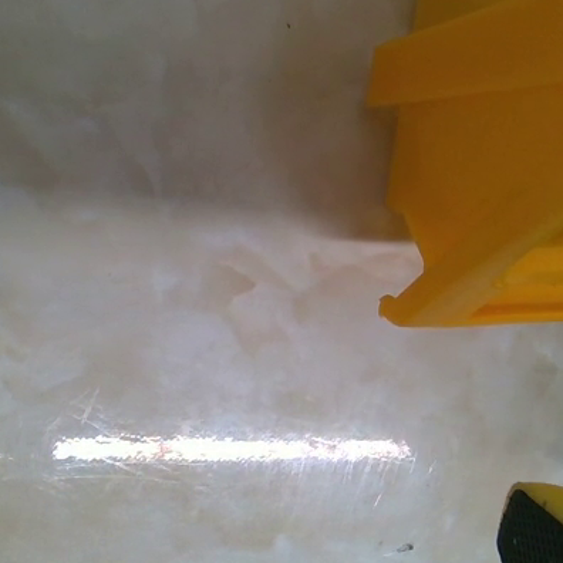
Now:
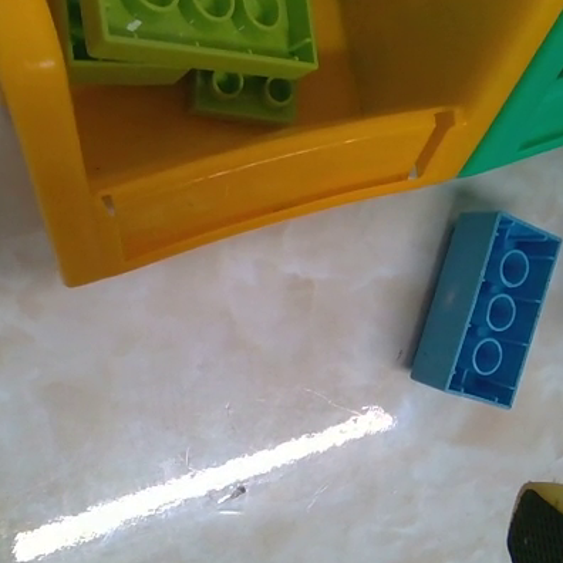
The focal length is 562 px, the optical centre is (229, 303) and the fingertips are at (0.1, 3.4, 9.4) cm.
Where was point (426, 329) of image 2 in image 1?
out of view
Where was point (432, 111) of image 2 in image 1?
out of view
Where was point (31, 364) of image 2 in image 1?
[280, 366]
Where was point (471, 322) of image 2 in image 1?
out of view
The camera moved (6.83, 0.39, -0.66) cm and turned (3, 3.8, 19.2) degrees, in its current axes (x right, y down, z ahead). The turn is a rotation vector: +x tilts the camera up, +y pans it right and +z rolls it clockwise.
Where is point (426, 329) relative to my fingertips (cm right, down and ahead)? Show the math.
In image 1: out of view, so can't triangulate
Estimated depth: about 20.3 cm
Right of the camera = (x - centre x) * depth / focal length = (426 - 229) * 20.3 / 562 = 7.1 cm
Down from the camera = (y - centre y) * depth / focal length = (329 - 303) * 20.3 / 562 = 0.9 cm
Offset = (right, down, depth) - fingertips = (7.1, 0.9, 20.3) - (0.1, 3.4, 9.4) = (7.0, -2.5, 10.9) cm
Between the fingers? no
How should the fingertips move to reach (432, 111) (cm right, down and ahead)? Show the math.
In image 1: out of view, so can't triangulate
Estimated depth: about 14.8 cm
Right of the camera = (x - centre x) * depth / focal length = (432 - 229) * 14.8 / 562 = 5.3 cm
Down from the camera = (y - centre y) * depth / focal length = (111 - 303) * 14.8 / 562 = -5.1 cm
Offset = (right, down, depth) - fingertips = (5.3, -5.1, 14.8) - (0.1, 3.4, 9.4) = (5.2, -8.5, 5.4) cm
Between the fingers? no
